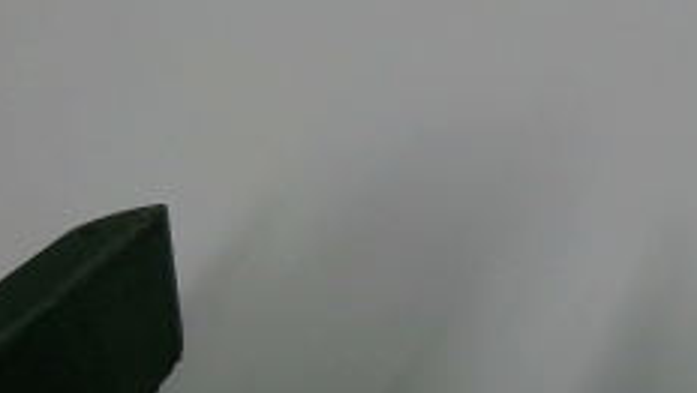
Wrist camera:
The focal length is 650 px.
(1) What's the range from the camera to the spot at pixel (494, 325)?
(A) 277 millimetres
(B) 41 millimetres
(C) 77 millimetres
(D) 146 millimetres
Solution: (D) 146 millimetres
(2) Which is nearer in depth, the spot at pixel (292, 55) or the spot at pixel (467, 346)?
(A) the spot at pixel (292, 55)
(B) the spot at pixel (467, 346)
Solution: (B) the spot at pixel (467, 346)
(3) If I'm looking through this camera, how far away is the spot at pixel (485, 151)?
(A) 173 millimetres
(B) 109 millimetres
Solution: (A) 173 millimetres
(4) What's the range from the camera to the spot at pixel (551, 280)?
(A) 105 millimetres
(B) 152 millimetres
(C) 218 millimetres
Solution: (B) 152 millimetres
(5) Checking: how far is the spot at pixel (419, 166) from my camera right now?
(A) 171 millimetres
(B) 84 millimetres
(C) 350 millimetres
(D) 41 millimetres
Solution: (A) 171 millimetres
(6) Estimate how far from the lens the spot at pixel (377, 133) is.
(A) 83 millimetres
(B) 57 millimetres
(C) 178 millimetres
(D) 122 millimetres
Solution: (C) 178 millimetres
